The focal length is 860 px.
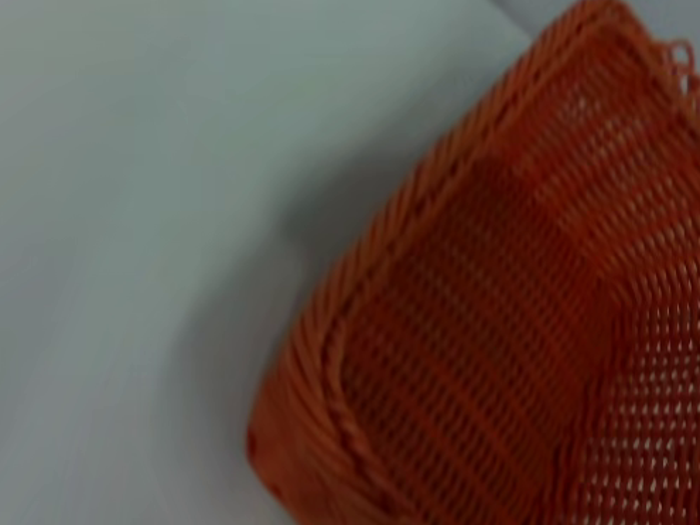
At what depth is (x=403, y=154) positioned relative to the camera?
41.7 cm

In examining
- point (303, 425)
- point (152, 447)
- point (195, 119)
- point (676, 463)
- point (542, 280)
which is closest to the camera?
point (303, 425)

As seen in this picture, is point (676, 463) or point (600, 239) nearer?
point (676, 463)

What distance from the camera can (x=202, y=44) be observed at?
35.3 cm

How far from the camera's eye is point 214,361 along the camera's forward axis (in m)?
0.31

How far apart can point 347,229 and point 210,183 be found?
0.07 meters

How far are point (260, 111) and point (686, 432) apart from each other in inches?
9.54

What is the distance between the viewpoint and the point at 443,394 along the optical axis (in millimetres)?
382

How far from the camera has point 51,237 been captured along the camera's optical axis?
0.28 m

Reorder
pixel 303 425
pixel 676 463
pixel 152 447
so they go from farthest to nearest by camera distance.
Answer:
pixel 676 463
pixel 152 447
pixel 303 425

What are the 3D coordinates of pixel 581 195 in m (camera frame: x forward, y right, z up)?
(0.483, 0.127, 0.037)

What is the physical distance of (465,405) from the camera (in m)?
0.39

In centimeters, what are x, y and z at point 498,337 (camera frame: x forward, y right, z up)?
(42.2, 7.1, -3.6)

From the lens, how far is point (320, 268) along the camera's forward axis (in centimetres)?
35.8

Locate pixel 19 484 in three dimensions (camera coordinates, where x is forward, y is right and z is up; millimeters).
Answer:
(252, -97, -65)

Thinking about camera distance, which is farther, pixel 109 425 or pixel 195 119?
pixel 195 119

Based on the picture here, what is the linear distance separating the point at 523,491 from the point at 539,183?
0.552 ft

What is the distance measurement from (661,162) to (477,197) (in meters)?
0.10

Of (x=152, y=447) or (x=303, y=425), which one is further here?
(x=152, y=447)

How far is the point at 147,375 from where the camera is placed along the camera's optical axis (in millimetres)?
290

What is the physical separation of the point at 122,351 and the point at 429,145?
20.7 cm

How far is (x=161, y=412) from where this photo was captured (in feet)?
0.95

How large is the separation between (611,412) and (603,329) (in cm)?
5.7
